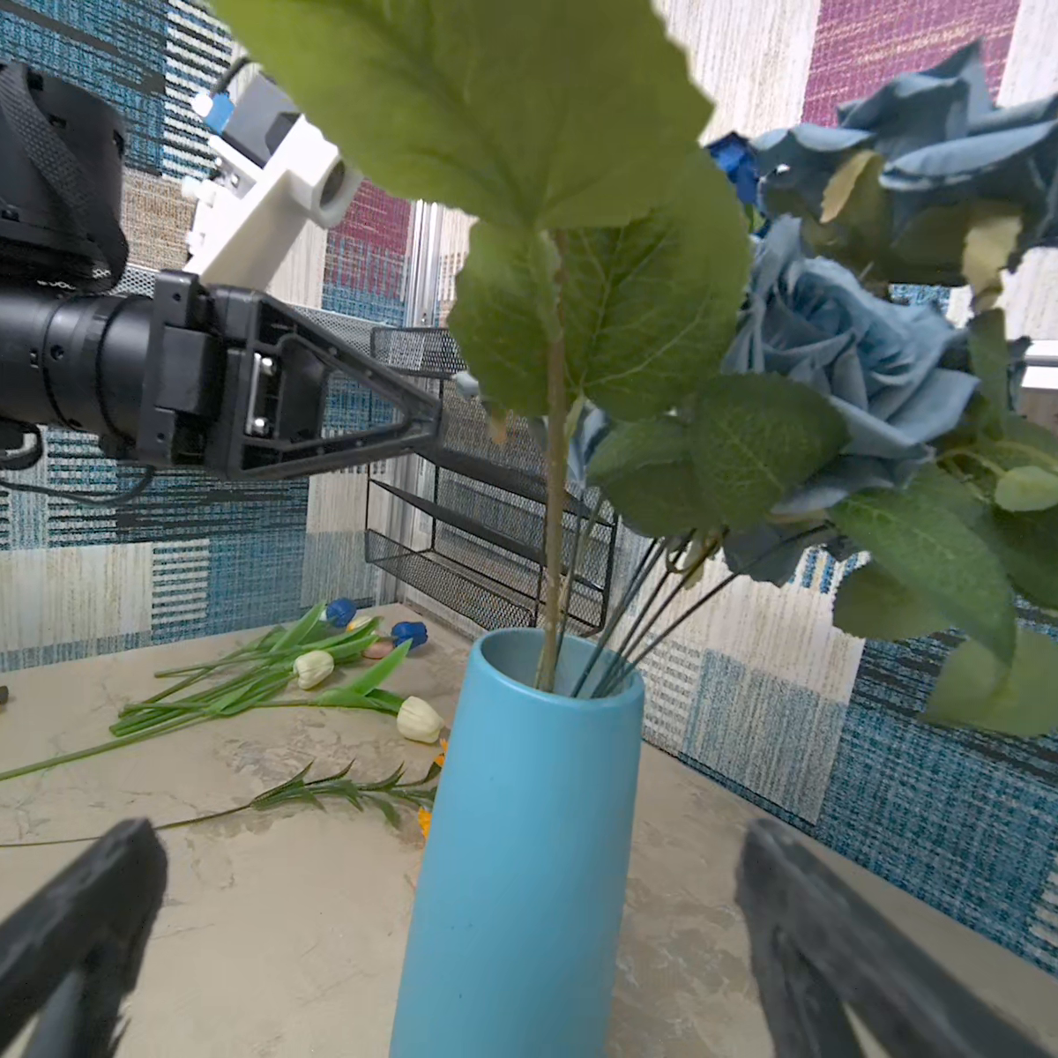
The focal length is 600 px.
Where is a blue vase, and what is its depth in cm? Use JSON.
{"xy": [506, 982], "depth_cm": 22.4}
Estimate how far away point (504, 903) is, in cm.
22.2
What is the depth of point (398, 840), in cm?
45.1
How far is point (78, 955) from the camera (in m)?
0.075
